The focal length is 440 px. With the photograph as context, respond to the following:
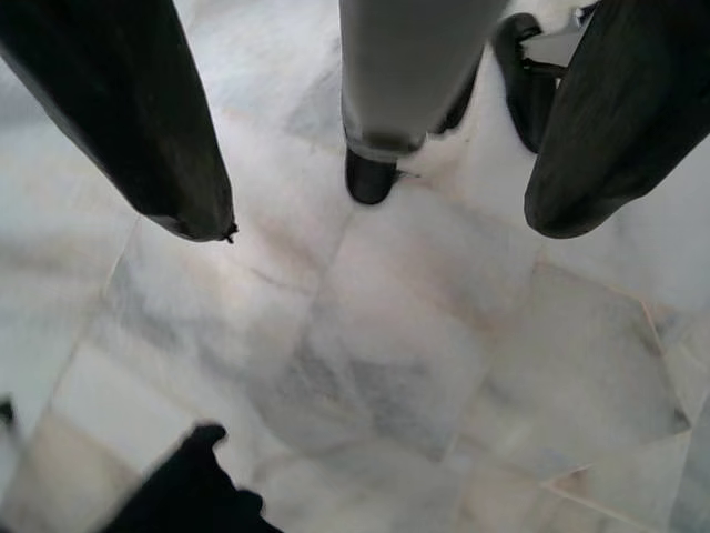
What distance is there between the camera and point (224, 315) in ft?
2.076

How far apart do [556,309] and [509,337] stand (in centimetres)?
7.8

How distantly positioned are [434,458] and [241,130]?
0.541 meters

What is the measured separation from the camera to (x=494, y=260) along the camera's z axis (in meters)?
0.631

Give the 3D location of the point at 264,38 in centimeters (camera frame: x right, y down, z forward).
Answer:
(-12.8, -33.2, 62.7)

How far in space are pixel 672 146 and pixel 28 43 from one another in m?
0.100

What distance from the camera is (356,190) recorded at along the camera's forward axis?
615mm

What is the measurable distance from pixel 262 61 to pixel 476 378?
0.541 meters

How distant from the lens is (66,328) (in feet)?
2.100

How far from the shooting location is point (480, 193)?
0.628 meters

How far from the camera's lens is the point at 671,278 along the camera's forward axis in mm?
639

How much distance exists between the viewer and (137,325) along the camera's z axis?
0.636m

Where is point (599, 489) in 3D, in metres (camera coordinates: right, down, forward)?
(0.363, 0.322, 0.650)

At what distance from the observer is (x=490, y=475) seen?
0.643 meters

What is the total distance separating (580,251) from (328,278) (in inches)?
14.29

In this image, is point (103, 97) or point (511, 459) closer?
point (103, 97)

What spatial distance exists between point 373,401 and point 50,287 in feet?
1.630

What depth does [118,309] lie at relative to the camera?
2.089 ft

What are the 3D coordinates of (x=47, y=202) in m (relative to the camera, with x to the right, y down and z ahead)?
(-0.453, -0.102, 0.648)

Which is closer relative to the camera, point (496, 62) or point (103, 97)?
point (103, 97)

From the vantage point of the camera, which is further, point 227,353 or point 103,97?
point 227,353
